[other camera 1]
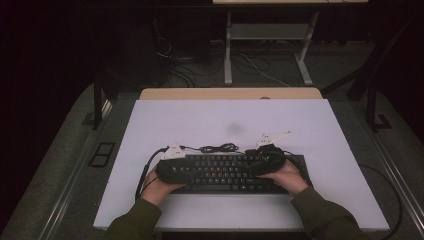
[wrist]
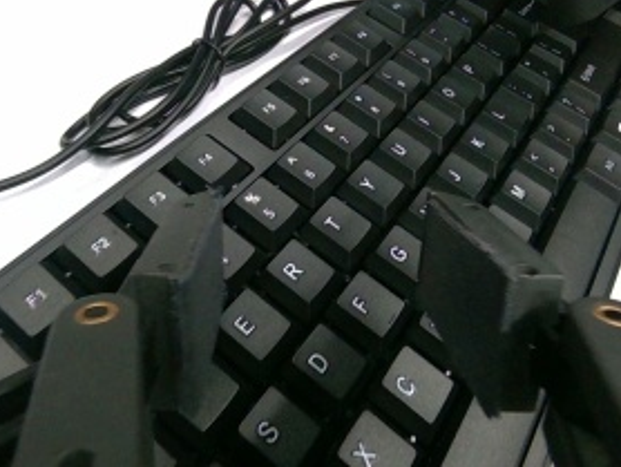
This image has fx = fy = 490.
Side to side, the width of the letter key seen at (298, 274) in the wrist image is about 0.6 inches.
